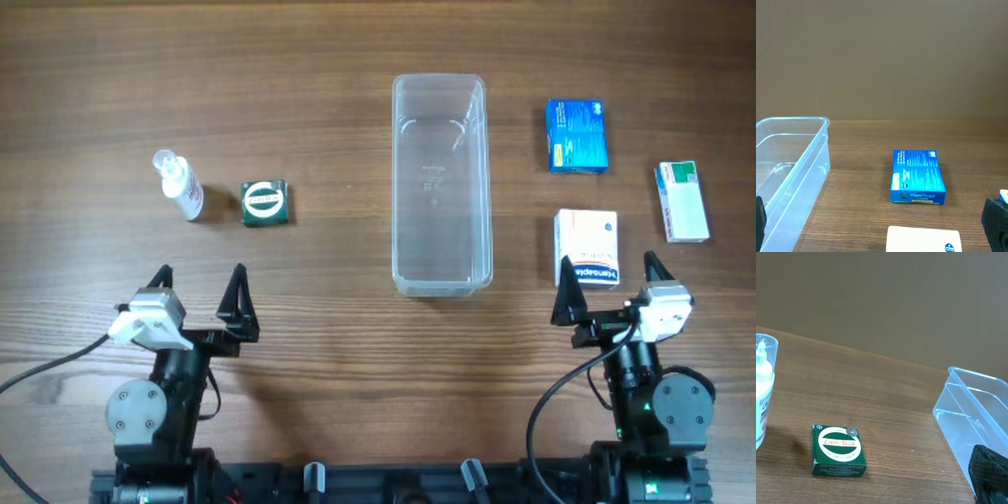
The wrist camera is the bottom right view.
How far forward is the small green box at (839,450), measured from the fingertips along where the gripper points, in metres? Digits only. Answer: 0.148
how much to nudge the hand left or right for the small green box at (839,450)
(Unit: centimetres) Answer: 2.2 to the left
